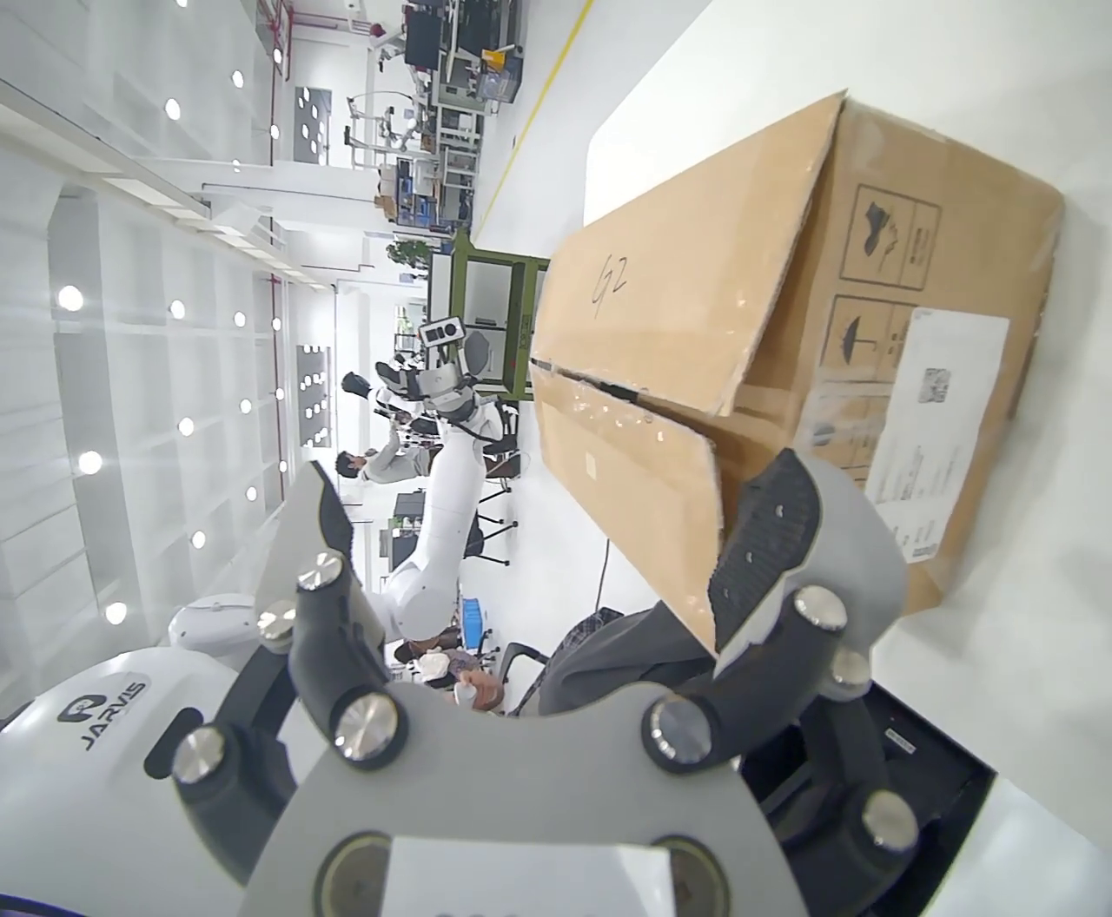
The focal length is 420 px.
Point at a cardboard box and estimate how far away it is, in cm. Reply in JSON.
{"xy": [836, 287], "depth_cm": 14.5}
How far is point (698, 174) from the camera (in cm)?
19.7
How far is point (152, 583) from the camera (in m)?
4.43
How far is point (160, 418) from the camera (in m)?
4.63
